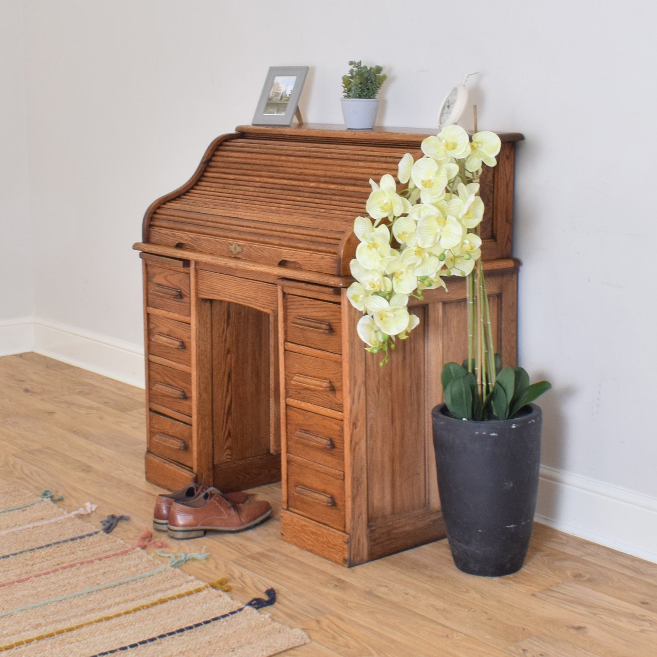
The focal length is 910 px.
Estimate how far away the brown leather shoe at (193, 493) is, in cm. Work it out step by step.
Edges: (153, 526), (246, 493)
Physical span parallel to the image plane ≈ 28.0 cm
Span in pixels = √((246 − 153)² + (526 − 493)²) = 99 px
Depth = focal length × physical span / span in pixels = 910 × 28.0 / 99 = 257.4 cm
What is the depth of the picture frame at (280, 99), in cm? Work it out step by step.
Edges: (290, 66), (271, 125)
Physical span parallel to the image plane ≈ 20.5 cm
Span in pixels = √((290 − 271)² + (125 − 66)²) = 62 px
Depth = focal length × physical span / span in pixels = 910 × 20.5 / 62 = 300.9 cm
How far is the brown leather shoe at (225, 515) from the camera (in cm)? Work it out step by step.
Edges: (168, 523), (271, 507)
Physical span parallel to the image plane ≈ 28.8 cm
Span in pixels = √((271 − 168)² + (523 − 507)²) = 104 px
Depth = focal length × physical span / span in pixels = 910 × 28.8 / 104 = 252.0 cm
